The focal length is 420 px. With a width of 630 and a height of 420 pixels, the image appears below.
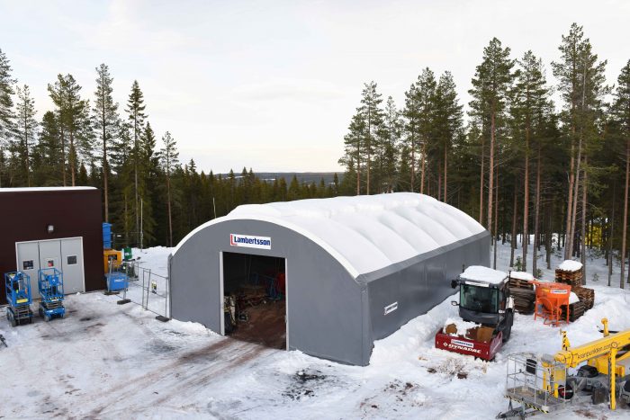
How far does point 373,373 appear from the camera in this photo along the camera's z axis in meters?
12.1

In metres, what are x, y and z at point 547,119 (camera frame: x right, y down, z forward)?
(19.14, -7.48, 34.81)

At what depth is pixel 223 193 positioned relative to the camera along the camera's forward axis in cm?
7625

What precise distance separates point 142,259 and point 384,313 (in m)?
23.1

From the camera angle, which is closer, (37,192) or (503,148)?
(37,192)

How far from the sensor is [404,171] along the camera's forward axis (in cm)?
5162

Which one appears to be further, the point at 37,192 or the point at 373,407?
the point at 37,192

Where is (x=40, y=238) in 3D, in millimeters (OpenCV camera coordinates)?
(-13285, 1396, 20516)

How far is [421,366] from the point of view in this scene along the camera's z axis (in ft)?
41.1

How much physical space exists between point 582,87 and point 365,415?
1060 inches

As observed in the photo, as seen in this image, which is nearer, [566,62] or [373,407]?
[373,407]

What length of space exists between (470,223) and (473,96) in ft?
38.2

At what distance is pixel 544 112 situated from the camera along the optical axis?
113ft

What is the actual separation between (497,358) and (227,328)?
9475 millimetres

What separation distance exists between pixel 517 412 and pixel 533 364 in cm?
111

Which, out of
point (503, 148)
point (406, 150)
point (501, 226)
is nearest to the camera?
point (503, 148)

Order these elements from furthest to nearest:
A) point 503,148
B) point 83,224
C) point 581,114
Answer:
point 503,148 > point 581,114 > point 83,224

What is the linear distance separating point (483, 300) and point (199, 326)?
10.5m

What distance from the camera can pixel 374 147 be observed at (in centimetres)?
4438

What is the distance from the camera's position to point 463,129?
4419 cm

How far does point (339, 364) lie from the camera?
12.9 m

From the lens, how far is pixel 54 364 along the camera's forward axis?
524 inches

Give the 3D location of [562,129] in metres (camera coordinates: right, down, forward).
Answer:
(19.19, -6.29, 32.88)
